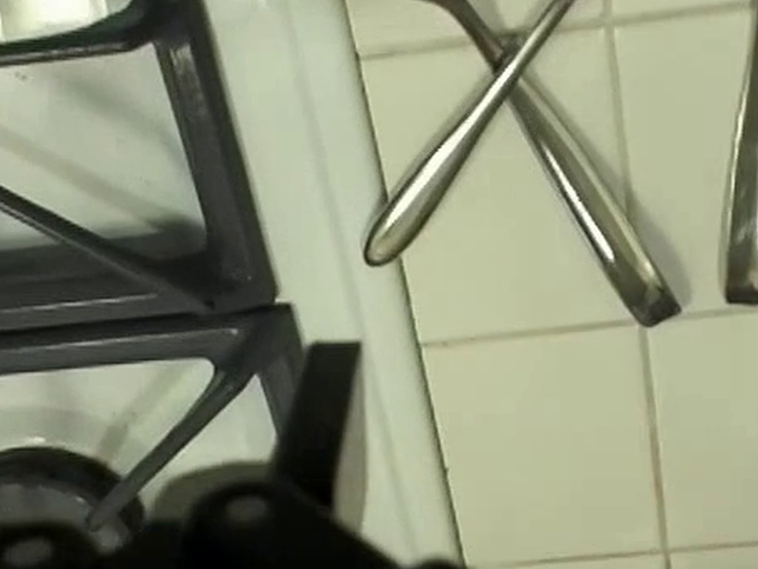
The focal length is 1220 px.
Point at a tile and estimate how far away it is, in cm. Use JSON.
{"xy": [546, 443], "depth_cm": 47.1}
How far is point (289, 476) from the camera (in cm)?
12.4
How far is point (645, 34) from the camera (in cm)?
38.6
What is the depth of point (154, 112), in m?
0.44
